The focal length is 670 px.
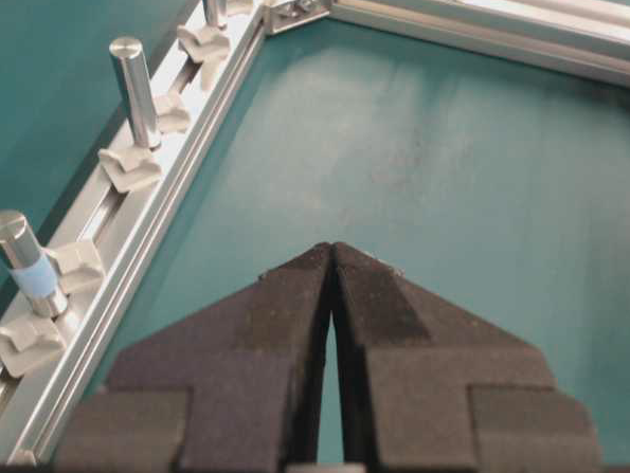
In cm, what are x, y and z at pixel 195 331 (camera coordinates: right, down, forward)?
(-1.6, 1.3, 9.1)

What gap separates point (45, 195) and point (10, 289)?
49 millimetres

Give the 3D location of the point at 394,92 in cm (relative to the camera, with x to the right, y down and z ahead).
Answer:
(4.1, -7.5, 34.9)

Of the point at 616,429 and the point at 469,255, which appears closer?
the point at 616,429

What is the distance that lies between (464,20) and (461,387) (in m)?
0.320

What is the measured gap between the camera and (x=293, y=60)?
0.358 meters

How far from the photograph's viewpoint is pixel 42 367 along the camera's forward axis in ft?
0.732

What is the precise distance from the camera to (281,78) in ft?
1.148

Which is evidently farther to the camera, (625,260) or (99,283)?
(625,260)

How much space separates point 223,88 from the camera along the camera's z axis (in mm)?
322

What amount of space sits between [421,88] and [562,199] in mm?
92

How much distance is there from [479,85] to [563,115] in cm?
4.6

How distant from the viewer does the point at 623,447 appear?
253 millimetres

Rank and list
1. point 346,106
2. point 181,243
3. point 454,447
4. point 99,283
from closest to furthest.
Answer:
point 454,447
point 99,283
point 181,243
point 346,106

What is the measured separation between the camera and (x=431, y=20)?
363mm

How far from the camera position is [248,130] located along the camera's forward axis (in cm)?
32.9

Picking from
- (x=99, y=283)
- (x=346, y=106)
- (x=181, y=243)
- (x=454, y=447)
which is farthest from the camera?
(x=346, y=106)

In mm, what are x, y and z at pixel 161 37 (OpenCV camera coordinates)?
(-83, -107, 362)

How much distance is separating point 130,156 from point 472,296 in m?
0.153

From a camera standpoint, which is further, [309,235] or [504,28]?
[504,28]

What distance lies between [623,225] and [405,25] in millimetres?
154

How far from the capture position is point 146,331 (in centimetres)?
26.8

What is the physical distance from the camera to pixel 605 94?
35.8 centimetres
